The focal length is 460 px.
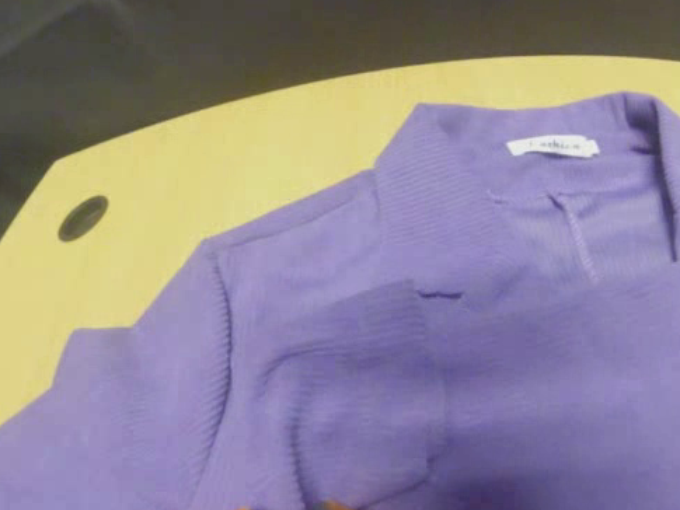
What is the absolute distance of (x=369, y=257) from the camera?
0.21 meters

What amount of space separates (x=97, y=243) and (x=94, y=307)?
0.08m

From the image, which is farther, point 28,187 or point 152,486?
point 28,187

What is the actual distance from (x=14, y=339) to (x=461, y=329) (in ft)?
0.95

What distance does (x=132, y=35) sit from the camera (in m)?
0.37

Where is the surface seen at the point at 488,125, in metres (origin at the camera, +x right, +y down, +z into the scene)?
(0.092, -0.091, 0.255)

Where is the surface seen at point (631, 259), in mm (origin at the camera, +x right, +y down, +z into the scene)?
(133, -3, 173)

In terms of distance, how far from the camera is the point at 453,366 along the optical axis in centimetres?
15.9

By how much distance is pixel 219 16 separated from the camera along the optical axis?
354 millimetres

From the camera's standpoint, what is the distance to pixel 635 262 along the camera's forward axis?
0.17m

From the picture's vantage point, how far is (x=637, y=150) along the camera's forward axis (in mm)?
218

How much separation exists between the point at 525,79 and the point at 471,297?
0.25 meters

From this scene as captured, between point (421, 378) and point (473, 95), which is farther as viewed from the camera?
point (473, 95)

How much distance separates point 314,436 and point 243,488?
0.03 m

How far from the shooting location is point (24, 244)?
343mm

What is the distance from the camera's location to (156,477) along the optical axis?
15.4cm

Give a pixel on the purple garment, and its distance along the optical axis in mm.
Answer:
(562, 386), 144 mm

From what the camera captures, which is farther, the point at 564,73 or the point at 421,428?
the point at 564,73

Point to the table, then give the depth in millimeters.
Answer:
(212, 175), 318 millimeters
